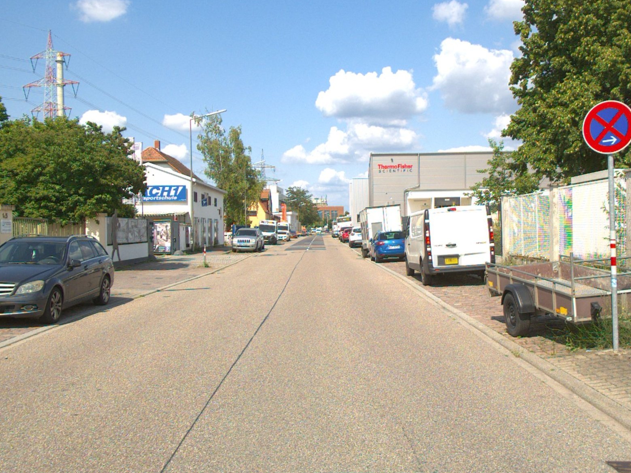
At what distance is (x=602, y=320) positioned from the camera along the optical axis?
8062 millimetres

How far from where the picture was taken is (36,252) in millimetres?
12720

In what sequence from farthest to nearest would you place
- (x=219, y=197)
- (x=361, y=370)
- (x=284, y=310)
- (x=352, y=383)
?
(x=219, y=197) → (x=284, y=310) → (x=361, y=370) → (x=352, y=383)

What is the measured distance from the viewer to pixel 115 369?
7.43 meters

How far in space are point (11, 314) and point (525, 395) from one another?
8289 mm

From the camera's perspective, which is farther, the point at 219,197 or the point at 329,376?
the point at 219,197

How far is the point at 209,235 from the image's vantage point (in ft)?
166

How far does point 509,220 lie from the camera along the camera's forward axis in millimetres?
22632

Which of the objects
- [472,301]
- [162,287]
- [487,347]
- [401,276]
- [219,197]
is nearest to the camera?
[487,347]

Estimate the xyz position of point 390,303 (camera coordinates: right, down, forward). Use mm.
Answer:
(1570, 1323, 13603)

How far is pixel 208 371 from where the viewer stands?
23.4 feet

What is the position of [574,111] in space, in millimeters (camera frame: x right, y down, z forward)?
(10398, -4780, 26048)

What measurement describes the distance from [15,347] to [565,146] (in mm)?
22843

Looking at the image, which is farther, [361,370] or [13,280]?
[13,280]

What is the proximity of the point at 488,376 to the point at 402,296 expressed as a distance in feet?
26.4

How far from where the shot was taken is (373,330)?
9.99 m

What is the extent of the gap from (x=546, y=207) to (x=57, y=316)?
1374 centimetres

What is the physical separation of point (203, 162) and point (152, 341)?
6016cm

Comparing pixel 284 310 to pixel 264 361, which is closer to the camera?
pixel 264 361

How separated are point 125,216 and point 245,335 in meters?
23.4

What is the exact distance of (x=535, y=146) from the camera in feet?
93.9

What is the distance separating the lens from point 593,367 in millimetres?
7107

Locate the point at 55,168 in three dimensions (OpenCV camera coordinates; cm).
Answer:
(-992, -247, 2520)
